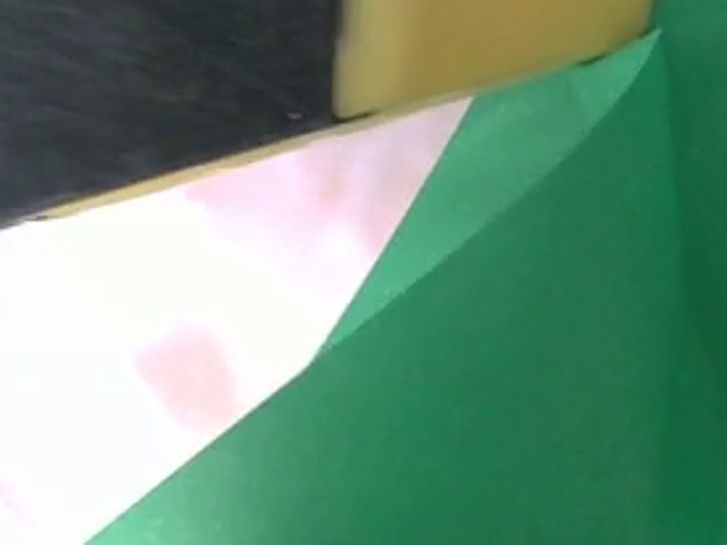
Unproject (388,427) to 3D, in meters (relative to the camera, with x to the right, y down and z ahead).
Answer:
(0.002, 0.013, 0.086)

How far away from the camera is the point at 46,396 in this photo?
0.655 ft

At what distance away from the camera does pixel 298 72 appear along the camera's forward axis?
65mm

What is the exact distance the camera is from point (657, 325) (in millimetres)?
103

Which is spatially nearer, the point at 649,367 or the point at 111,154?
the point at 111,154

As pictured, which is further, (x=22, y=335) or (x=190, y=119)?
(x=22, y=335)

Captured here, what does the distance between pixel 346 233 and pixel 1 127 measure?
3.25 inches

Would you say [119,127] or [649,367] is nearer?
[119,127]

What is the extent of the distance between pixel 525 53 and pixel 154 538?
2.01 inches

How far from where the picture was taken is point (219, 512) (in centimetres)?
8.8

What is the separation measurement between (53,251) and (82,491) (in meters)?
0.043

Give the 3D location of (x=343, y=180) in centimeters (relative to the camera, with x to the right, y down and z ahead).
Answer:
(-0.2, -1.2, 14.4)

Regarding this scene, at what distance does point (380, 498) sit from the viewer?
0.286 feet

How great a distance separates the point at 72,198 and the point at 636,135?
0.059 meters

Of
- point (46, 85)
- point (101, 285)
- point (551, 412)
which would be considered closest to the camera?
point (46, 85)

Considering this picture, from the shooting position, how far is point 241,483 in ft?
0.286

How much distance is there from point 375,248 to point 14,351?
0.306 ft

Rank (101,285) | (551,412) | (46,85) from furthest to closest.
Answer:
(101,285) → (551,412) → (46,85)

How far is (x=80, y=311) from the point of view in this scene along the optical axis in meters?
0.189

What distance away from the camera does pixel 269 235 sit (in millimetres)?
155

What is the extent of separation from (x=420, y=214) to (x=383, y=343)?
1.78 inches

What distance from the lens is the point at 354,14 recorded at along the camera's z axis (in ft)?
0.213

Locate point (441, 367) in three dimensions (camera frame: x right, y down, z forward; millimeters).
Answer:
(7, 8, 86)
